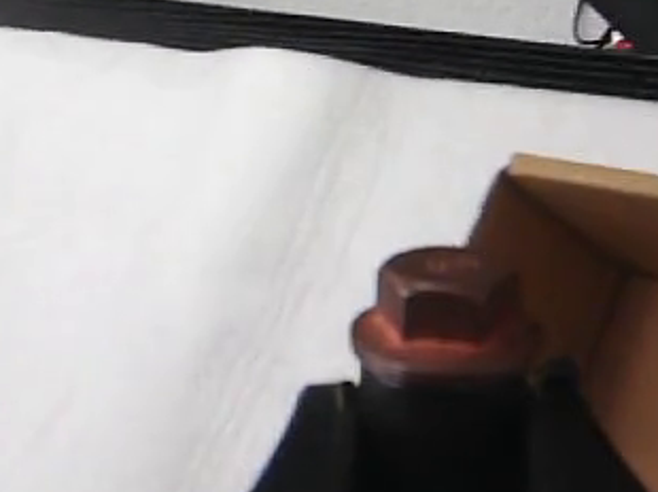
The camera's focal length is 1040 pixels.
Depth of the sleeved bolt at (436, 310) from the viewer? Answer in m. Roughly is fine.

0.10 metres.

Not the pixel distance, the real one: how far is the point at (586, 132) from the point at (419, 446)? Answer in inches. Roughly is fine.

7 inches.

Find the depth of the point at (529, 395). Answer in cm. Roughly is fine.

10 centimetres.

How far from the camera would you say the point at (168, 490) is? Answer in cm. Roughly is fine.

32 centimetres.

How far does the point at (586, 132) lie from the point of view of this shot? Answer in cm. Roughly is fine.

27 centimetres.

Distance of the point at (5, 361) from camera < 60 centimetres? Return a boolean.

True

